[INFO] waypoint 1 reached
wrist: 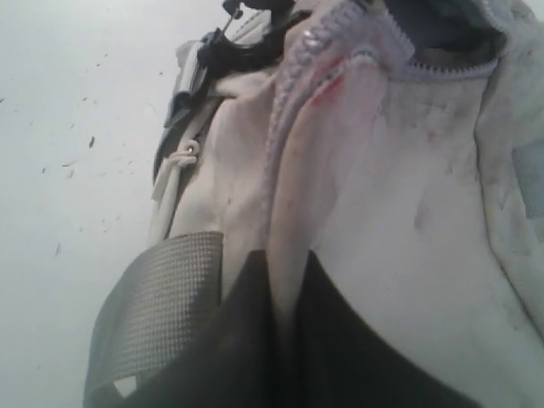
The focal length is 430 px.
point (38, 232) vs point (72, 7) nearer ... point (38, 232)
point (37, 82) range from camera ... 317 mm
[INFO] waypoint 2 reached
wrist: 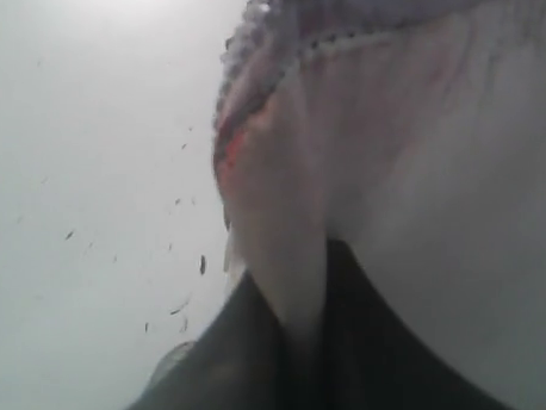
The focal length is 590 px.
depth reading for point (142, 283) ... 278 mm
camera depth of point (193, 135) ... 302 mm
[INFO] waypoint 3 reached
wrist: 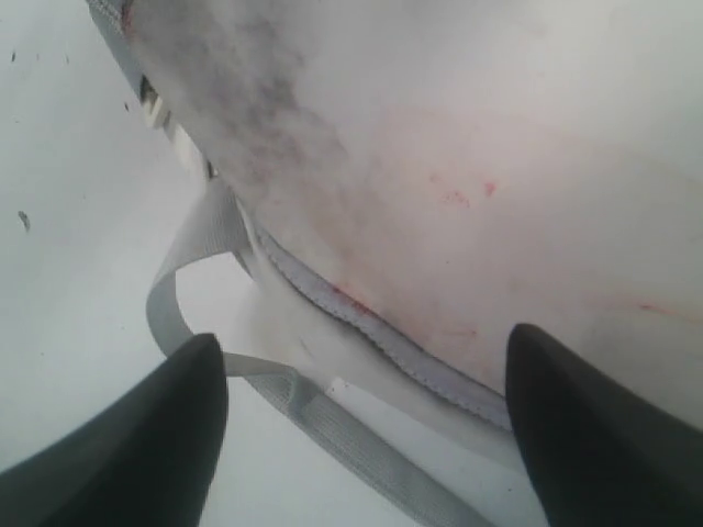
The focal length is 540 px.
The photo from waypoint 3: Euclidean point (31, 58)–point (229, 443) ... 219 mm
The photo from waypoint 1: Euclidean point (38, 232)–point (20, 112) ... 91 mm
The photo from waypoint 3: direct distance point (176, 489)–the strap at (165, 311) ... 181 mm
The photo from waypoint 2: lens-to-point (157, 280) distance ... 276 mm
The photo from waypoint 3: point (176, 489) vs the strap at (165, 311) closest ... point (176, 489)
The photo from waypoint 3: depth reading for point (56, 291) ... 282 mm
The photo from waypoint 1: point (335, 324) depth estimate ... 84 mm
